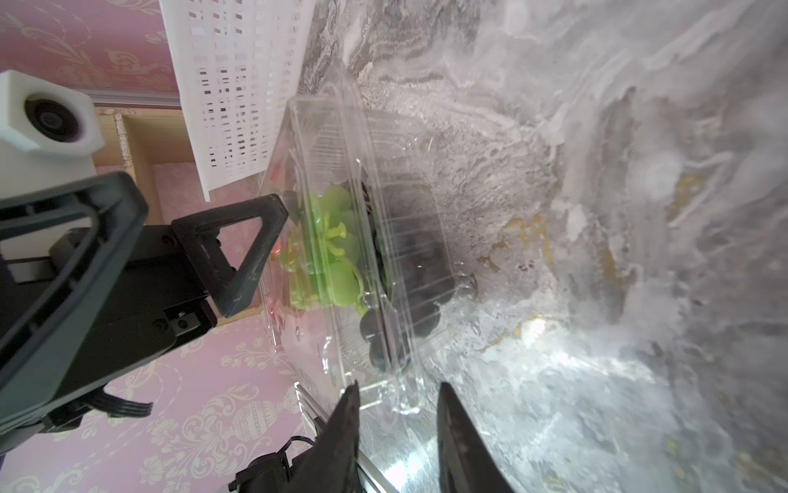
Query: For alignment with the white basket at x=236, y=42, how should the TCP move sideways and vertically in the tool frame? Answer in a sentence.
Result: Getting the TCP in line with the white basket at x=236, y=42 takes 4.7 inches left and 4.7 inches up.
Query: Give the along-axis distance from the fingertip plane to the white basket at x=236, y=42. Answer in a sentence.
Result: The fingertips would draw level with the white basket at x=236, y=42 after a forward move of 7.2 inches.
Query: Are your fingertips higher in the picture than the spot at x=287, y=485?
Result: Yes.
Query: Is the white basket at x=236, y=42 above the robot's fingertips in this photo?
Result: Yes.
